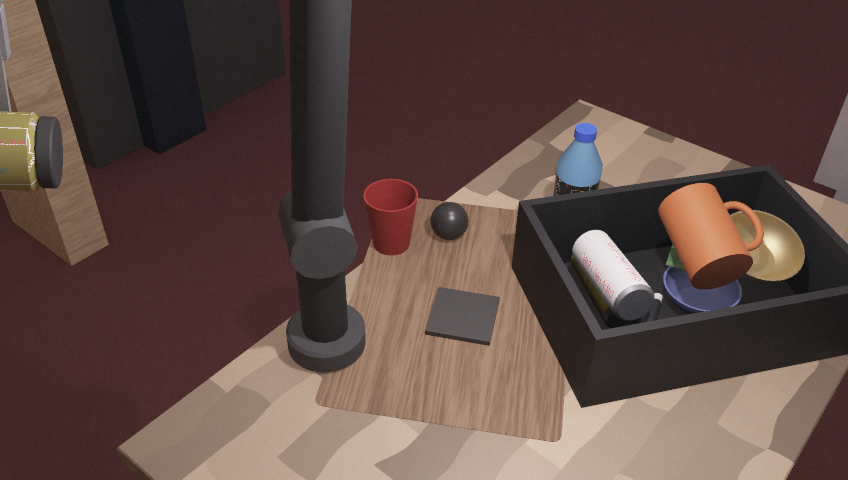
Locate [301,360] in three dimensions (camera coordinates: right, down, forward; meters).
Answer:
(-0.152, 0.150, 1.030)

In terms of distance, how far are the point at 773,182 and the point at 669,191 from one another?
15.0 centimetres

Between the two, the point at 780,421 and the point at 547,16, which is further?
the point at 547,16

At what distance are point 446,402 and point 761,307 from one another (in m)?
0.39

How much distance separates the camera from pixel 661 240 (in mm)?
1218

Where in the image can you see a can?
(613, 275)

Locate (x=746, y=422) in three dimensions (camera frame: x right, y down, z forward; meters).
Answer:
(0.385, 0.218, 0.990)

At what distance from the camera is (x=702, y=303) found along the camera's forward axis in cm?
113.3

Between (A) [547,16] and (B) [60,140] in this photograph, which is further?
(A) [547,16]

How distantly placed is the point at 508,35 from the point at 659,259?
6.814ft

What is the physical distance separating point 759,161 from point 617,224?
5.076 feet

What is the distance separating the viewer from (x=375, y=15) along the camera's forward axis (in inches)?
127.40

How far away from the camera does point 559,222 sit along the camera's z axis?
3.750 ft

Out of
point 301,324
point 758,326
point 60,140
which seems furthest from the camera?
point 301,324

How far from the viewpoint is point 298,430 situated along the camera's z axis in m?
0.97

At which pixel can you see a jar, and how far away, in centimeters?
[30,152], 75.2 centimeters

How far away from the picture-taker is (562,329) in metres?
1.02

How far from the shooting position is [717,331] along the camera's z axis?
972 millimetres

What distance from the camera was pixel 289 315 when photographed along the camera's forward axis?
1.99 meters
